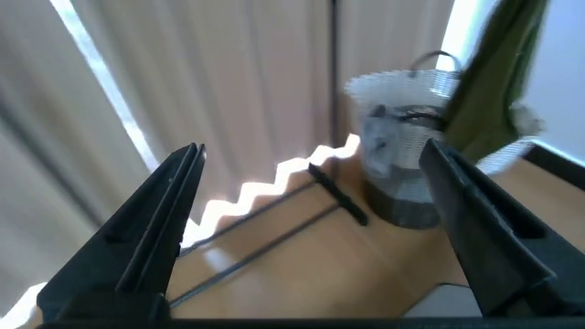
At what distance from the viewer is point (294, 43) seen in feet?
3.232

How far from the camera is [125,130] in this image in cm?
82.7

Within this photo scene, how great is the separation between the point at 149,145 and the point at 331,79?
0.688 meters

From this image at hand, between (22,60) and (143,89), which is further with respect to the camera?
(143,89)

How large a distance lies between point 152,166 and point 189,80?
292 mm

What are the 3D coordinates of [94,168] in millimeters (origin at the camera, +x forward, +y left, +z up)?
(888, 570, -19)

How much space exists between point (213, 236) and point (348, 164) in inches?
25.43

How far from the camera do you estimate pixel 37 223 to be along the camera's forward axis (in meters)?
0.881

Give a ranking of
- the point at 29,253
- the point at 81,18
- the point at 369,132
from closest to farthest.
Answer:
the point at 81,18
the point at 369,132
the point at 29,253

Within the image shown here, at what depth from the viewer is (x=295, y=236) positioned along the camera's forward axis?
112.8 centimetres

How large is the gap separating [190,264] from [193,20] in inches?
31.87

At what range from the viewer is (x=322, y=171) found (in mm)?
1320

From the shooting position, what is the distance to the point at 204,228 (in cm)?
118.6

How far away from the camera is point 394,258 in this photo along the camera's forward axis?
102.2 centimetres

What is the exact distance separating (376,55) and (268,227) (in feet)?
2.620

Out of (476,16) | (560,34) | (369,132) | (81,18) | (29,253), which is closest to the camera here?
(81,18)

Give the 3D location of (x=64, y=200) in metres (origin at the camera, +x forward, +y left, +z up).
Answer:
(0.859, 0.638, -0.110)

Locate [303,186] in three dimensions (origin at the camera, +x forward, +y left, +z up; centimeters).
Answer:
(129.6, -6.5, -10.4)

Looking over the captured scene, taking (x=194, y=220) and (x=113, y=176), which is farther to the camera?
(x=194, y=220)

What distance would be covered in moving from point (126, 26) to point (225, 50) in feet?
0.828

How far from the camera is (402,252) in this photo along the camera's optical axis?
103.2 cm

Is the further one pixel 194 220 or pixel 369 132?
pixel 194 220

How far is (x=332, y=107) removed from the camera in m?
1.249
